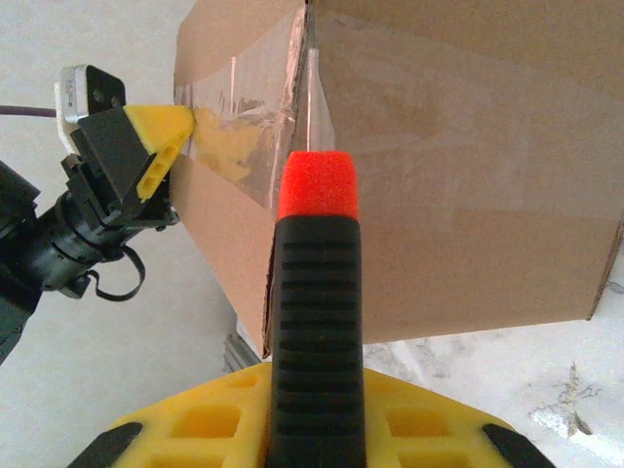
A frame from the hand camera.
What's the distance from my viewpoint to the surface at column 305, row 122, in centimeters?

Roughly 9.5 cm.

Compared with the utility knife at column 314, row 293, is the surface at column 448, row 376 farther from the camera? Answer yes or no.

Yes.

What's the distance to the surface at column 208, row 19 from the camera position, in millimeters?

Roughly 194 mm.

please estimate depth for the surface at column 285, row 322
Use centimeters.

Roughly 6.2 cm.

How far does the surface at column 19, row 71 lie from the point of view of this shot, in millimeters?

Roughly 589 mm.

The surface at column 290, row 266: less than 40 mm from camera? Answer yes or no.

No.

